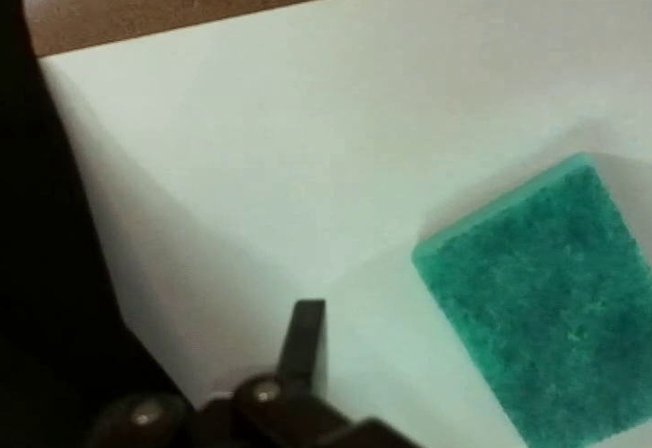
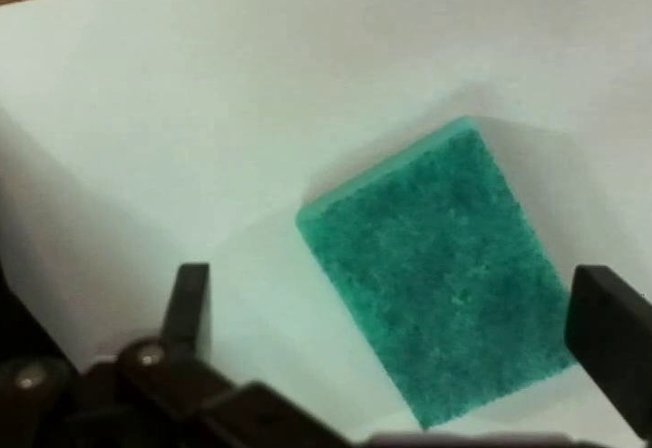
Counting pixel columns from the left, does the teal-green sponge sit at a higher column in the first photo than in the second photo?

Yes.

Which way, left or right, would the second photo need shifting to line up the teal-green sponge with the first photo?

Right.

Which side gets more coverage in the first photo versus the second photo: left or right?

Left.

